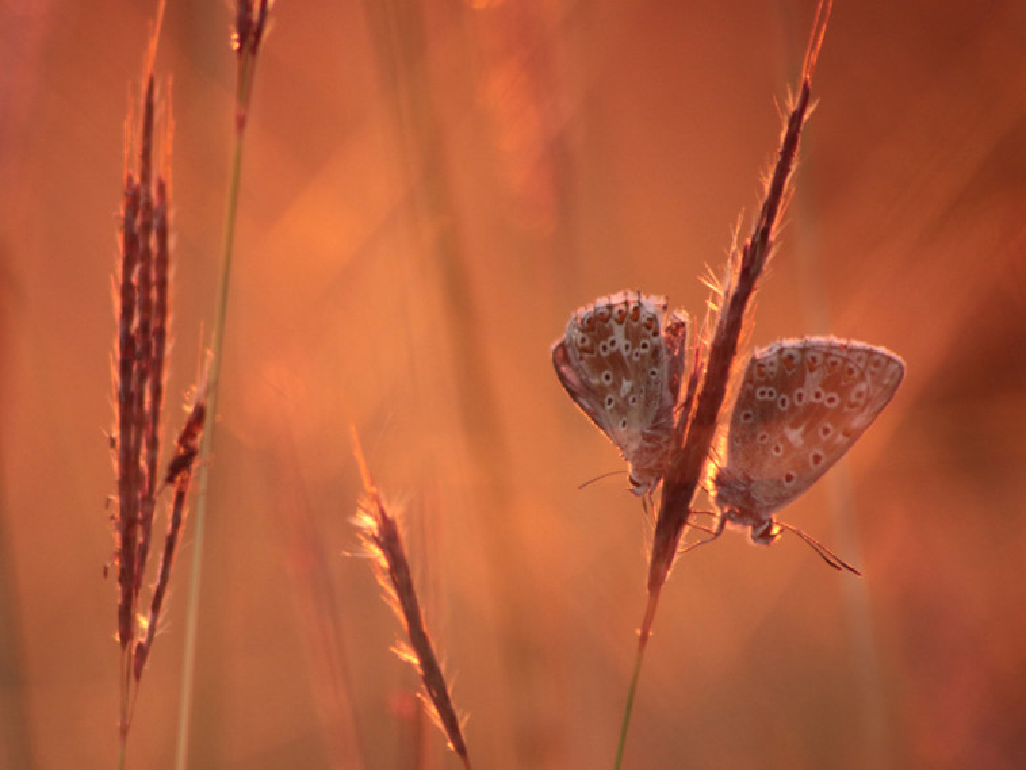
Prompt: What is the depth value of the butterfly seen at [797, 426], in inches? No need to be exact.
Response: The butterfly seen at [797, 426] appears at a camera distance of 4 in.

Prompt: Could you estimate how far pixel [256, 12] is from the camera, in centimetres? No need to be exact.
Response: The depth of pixel [256, 12] is 8 cm.

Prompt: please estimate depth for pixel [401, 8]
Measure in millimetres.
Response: Relative to the camera, pixel [401, 8] sits at a depth of 109 mm.

